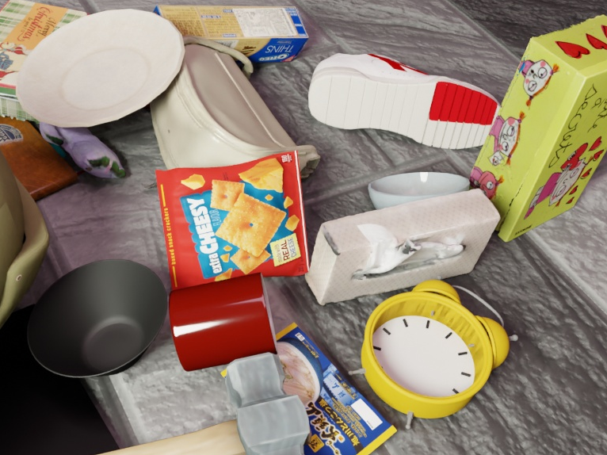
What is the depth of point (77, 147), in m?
0.783
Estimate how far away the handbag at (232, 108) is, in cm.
84.0
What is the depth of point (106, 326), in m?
0.616
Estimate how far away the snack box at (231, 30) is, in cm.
93.4
